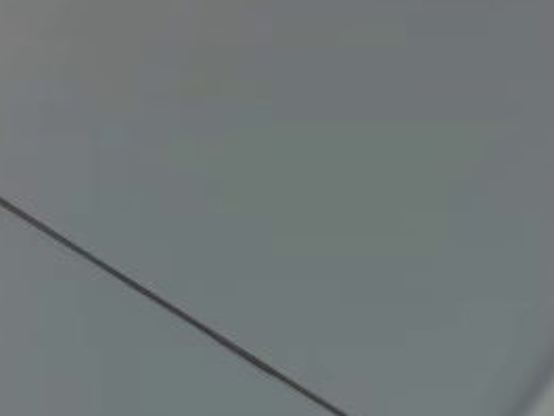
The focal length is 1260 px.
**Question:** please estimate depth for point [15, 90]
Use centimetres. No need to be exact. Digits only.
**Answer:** 78

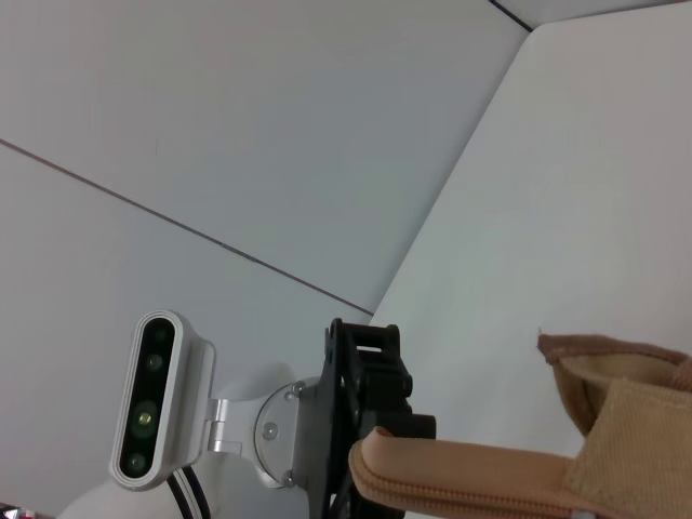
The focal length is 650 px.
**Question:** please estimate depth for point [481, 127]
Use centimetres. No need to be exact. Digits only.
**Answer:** 79

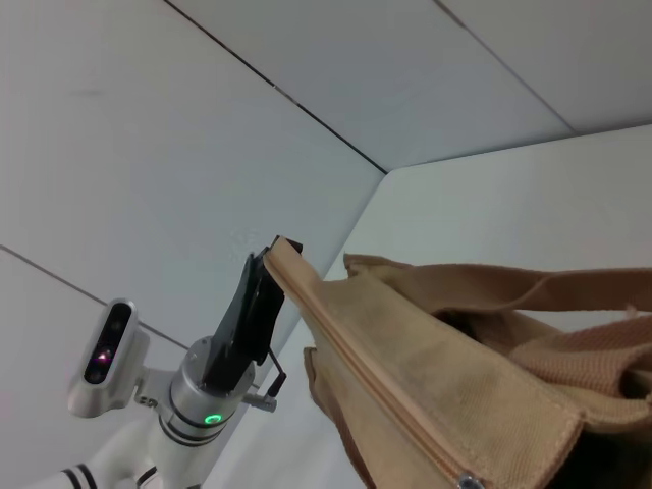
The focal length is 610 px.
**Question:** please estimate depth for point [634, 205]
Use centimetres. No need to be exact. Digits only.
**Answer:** 52

